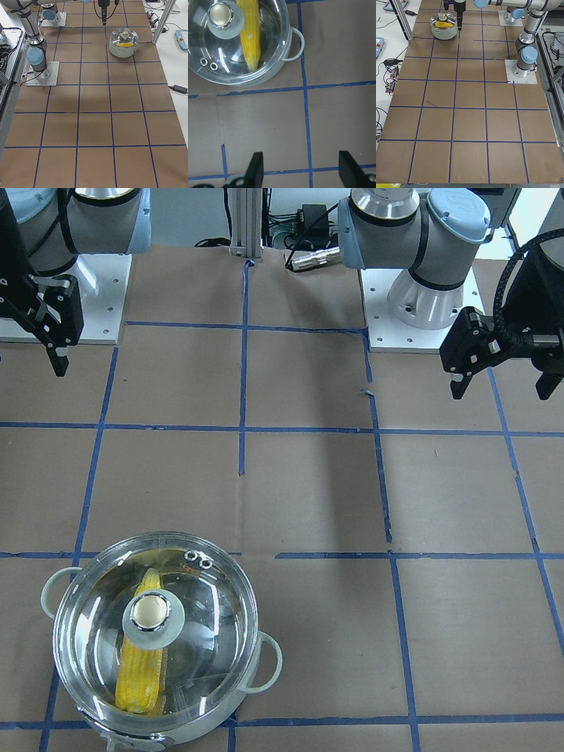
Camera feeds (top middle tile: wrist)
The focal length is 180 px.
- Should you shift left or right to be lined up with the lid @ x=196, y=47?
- left
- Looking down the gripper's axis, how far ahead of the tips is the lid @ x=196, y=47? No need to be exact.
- 26 cm
